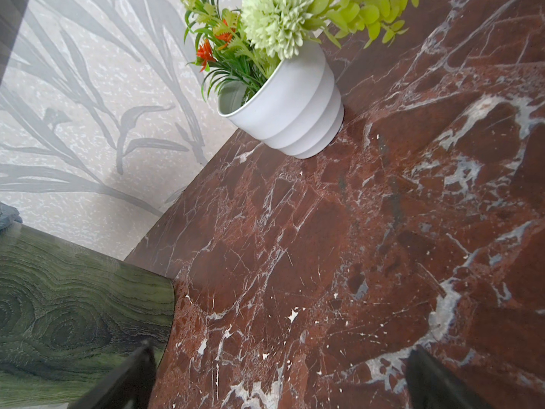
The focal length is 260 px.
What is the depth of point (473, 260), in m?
0.172
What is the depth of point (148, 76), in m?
0.469
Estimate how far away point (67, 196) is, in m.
0.606
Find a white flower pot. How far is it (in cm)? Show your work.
Location: (292, 116)
Edges: (247, 132), (335, 84)
Span in the image = √((335 − 247)² + (132 − 84)²) = 100 px
Real span ≈ 10.9 cm
Distance from the camera = focal length × real span ÷ span in the image = 260 × 10.9 ÷ 100 = 28.3 cm
